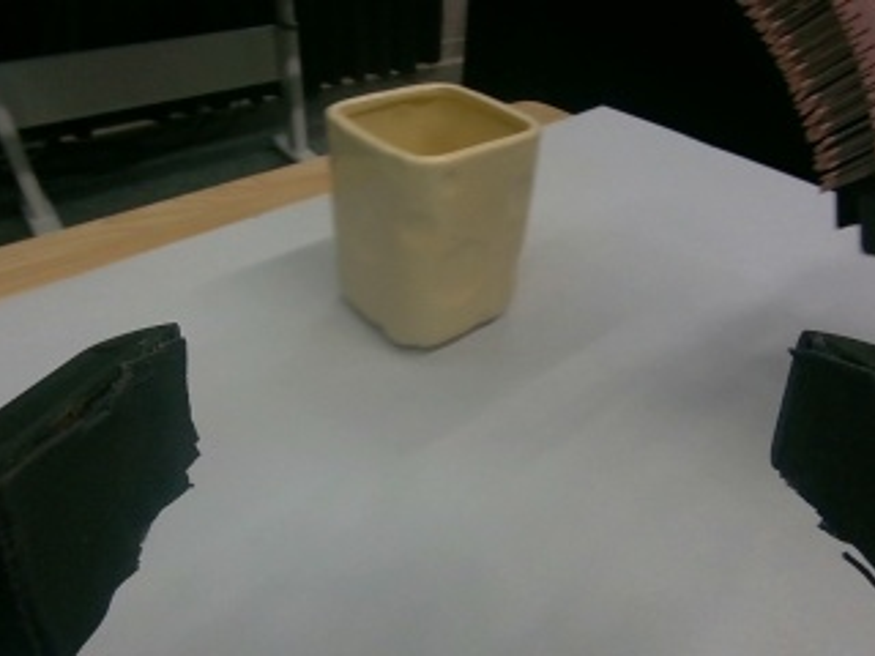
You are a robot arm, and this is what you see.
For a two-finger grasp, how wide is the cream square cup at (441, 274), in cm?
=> 9.7 cm
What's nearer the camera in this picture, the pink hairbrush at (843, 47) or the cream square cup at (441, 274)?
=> The pink hairbrush
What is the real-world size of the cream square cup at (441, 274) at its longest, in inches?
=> 5.4 in
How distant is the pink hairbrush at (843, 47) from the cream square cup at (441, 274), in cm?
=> 16.8 cm
